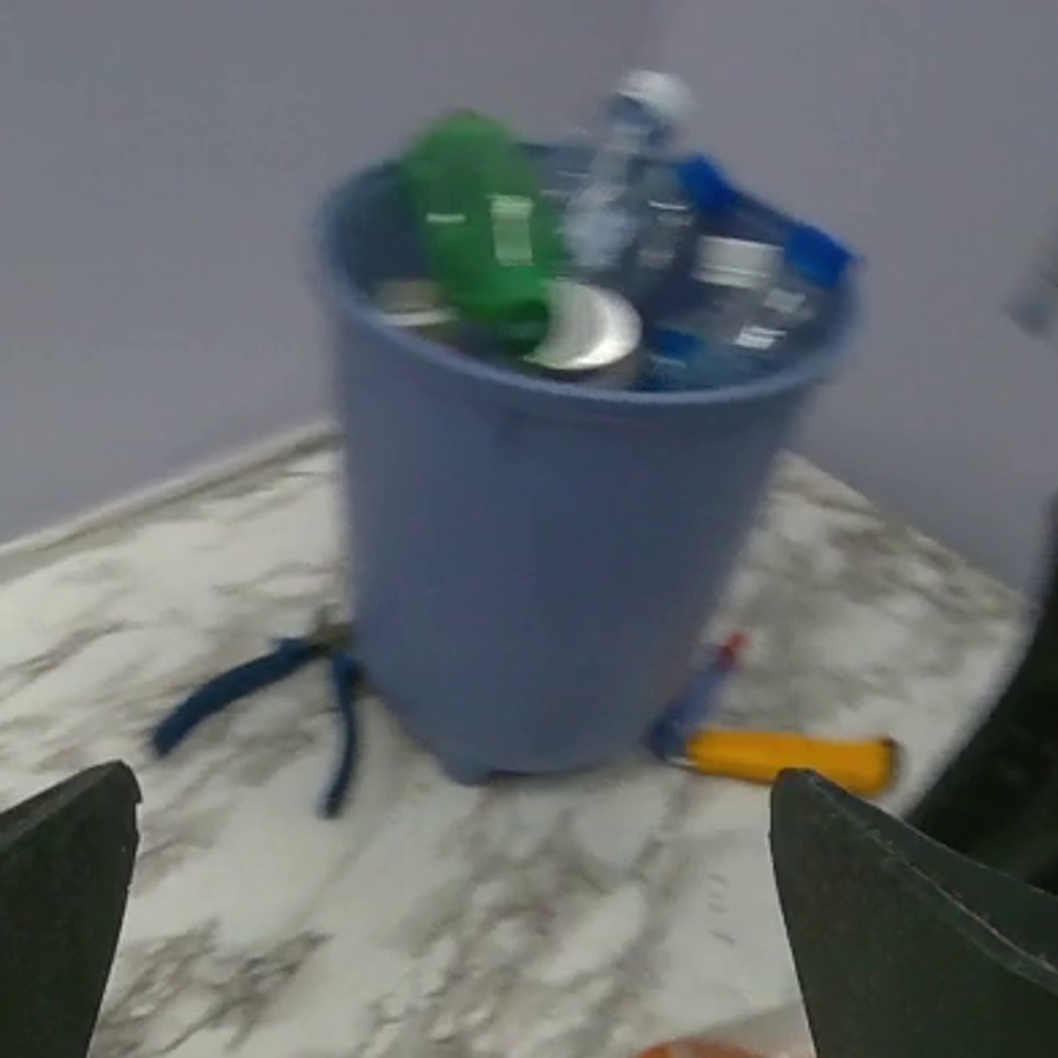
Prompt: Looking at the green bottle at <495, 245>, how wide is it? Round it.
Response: Approximately 0.05 m

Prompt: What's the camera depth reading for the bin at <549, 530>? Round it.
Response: Approximately 0.44 m

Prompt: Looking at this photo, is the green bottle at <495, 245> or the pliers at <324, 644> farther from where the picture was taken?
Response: The pliers

